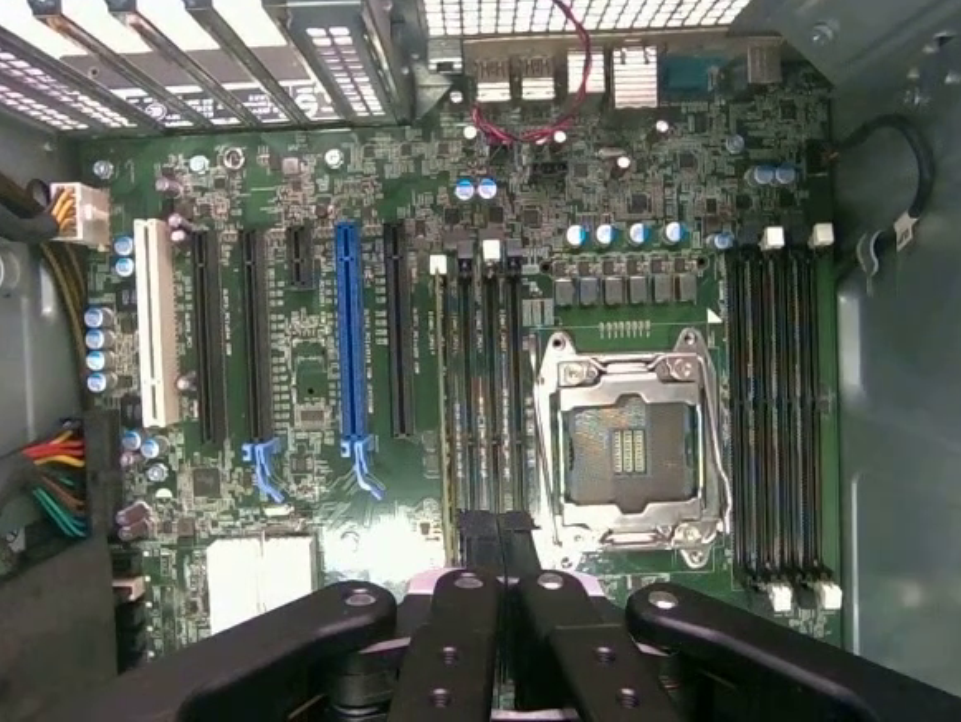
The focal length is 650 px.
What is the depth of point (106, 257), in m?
0.281
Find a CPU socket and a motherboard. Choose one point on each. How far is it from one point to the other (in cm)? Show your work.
CPU socket: at (626, 419), depth ≈ 27.8 cm
Motherboard: at (368, 333), depth ≈ 28.1 cm
Gap across the image ≈ 11.6 cm
Depth gap = 28.1 - 27.8 = 0.3 cm
Total distance = √(gap across the image² + depth gap²) = √(11.6² + 0.3²) = 11.6 cm
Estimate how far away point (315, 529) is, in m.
0.283
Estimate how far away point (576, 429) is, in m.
0.278
